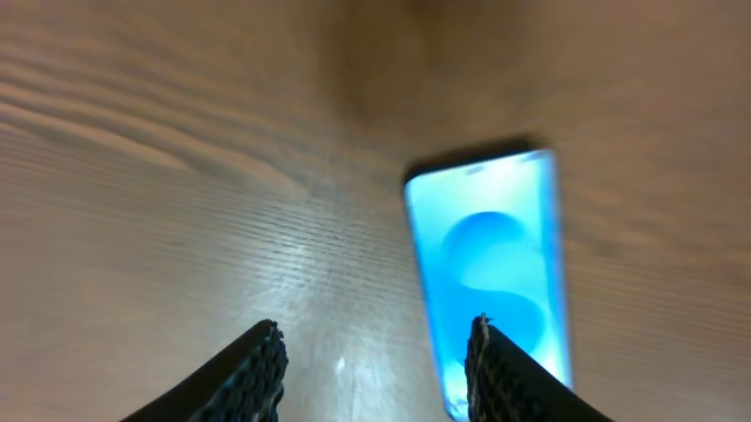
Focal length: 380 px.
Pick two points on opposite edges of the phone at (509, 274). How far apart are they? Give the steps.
Physical size ≈ 8.2 cm
Endpoints: (424, 291), (562, 265)
Size in the image = sqrt((562 - 424)^2 + (291 - 265)^2) = 140 px
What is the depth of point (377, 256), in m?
0.210
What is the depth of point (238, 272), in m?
0.208
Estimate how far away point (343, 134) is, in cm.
19.3
